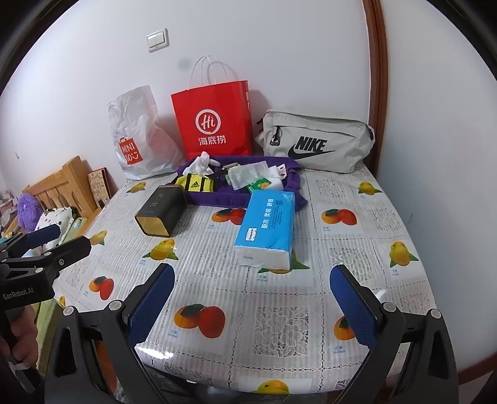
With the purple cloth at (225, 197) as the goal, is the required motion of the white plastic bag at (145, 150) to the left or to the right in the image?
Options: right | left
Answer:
right
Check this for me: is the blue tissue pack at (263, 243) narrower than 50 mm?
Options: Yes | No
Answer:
No
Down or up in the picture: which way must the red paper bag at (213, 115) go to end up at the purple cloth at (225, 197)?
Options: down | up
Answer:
down
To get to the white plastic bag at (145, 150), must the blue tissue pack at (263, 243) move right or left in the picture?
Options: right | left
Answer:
left
